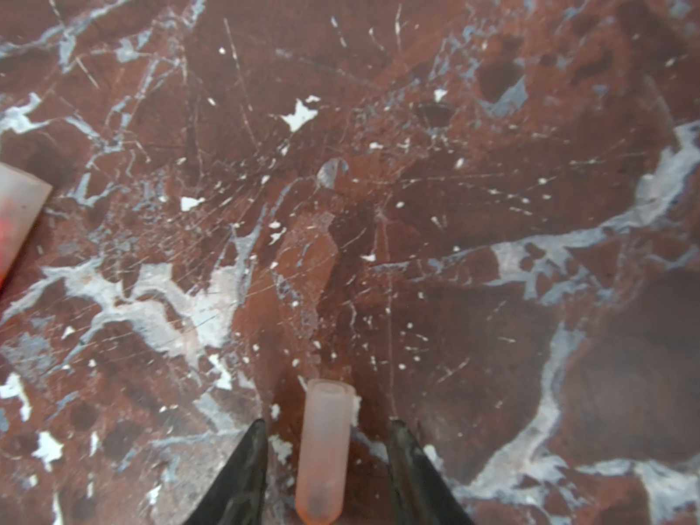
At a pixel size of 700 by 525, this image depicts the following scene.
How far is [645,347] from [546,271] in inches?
1.62

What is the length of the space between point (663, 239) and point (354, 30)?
131 mm

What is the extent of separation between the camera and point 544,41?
4.57 inches

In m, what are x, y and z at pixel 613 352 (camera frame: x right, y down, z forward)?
(0.090, 0.029, 0.111)

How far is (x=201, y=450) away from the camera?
3.86 inches

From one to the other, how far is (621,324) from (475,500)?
0.249 ft

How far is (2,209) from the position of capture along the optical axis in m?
0.088

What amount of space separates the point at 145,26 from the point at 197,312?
103mm

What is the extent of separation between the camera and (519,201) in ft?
0.366

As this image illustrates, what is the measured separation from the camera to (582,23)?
118mm

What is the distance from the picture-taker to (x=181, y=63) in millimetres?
106

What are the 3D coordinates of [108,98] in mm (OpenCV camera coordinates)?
(-90, -58, 103)

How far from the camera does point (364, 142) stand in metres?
0.109

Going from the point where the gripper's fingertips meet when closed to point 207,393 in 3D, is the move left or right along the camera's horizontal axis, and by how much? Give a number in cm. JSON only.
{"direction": "left", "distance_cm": 4.1}

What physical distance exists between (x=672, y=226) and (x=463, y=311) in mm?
79

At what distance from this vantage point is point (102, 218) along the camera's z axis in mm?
100

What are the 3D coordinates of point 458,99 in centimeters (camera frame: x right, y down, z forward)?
(3.9, -5.6, 11.2)

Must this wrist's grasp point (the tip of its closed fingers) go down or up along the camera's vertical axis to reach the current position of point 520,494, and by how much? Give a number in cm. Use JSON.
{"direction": "down", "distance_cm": 2.2}

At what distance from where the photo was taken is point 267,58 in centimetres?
10.8

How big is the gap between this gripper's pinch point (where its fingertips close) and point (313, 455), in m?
0.008

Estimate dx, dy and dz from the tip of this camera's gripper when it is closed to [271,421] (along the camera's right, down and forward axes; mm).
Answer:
(-18, 0, 7)

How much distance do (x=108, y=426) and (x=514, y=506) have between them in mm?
142
